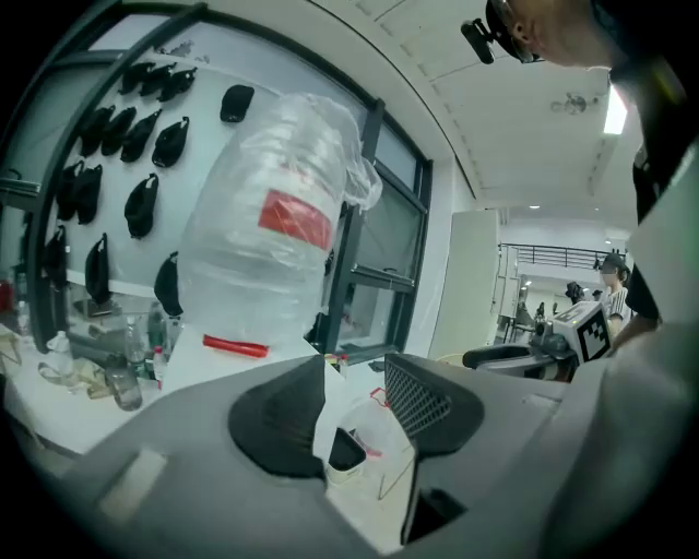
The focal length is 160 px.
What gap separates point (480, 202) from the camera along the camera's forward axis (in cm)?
213.9

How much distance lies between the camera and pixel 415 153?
1.487 meters

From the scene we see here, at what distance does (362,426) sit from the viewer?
0.665 metres

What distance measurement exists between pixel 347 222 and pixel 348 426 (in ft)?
4.035

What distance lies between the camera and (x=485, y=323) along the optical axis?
3.609 ft

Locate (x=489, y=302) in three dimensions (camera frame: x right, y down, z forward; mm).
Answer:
(1124, 224, 1102)

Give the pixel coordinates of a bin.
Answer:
(347, 454)

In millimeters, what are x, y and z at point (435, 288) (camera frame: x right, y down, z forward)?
(715, 114, 1316)

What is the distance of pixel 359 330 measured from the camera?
4.721 ft

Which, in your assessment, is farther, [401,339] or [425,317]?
[401,339]

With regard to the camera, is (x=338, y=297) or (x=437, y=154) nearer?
(x=338, y=297)

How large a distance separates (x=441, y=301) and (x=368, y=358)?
2.703 feet

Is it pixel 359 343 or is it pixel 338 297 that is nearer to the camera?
pixel 338 297

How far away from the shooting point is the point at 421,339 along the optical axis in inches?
51.33

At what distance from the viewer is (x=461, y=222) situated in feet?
4.452

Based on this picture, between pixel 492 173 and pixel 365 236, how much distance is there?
1.959 meters

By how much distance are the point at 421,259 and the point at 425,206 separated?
0.594 metres

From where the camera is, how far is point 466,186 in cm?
183.7
